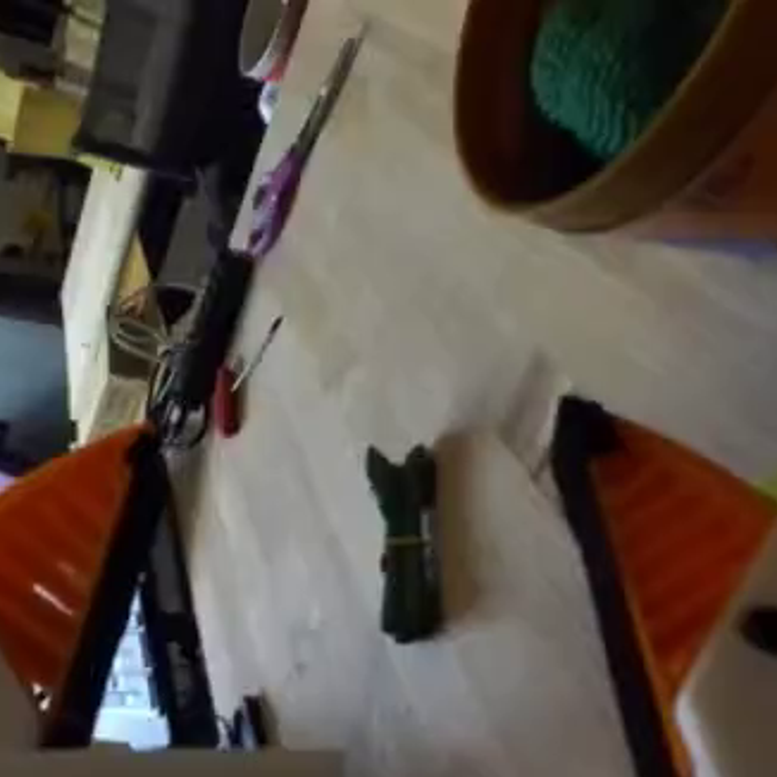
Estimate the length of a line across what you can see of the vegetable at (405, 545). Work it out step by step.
Physical size: about 9.3 cm
Endpoints: (401, 464), (410, 642)
Apparent size = sqrt((410 - 401)^2 + (642 - 464)^2) = 178 px
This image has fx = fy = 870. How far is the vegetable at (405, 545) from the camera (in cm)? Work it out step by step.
Distance from the camera = focal length * physical size / apparent size = 870 * 9.3 / 178 = 45.5 cm
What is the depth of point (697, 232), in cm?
26.9
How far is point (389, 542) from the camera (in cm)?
44.6
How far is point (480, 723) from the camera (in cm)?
38.9
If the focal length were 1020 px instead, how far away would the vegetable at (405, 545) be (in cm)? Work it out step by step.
Distance from the camera = focal length * physical size / apparent size = 1020 * 9.3 / 178 = 53.3 cm
